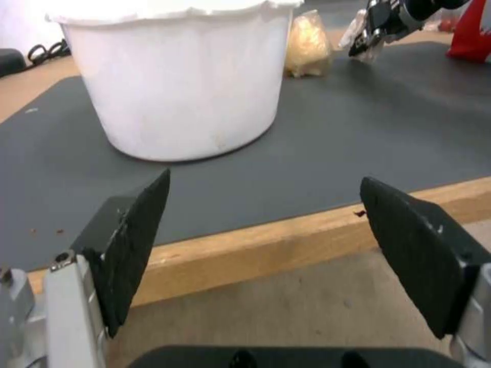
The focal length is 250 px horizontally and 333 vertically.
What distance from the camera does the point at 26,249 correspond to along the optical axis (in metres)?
0.148

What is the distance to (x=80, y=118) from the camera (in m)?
0.293

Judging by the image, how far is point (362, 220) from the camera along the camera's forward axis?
16.4 centimetres

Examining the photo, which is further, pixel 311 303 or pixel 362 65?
pixel 311 303

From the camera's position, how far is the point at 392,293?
3.196 ft

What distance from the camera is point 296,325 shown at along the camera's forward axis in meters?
0.893

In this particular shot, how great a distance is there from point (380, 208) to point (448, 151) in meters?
0.160

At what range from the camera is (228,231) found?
158mm

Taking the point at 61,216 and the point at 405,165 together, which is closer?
the point at 61,216

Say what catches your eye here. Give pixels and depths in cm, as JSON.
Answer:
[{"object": "bowl", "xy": [190, 82], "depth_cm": 17.5}]

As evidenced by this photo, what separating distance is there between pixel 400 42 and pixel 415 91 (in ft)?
1.016

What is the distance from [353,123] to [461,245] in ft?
0.660

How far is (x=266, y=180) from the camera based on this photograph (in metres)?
0.193

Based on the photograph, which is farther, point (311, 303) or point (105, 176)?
point (311, 303)

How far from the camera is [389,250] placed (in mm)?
103

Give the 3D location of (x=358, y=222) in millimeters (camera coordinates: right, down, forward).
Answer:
(75, 19, 163)

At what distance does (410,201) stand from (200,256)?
110 millimetres

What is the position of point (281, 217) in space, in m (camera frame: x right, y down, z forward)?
(0.024, 0.016, 0.165)
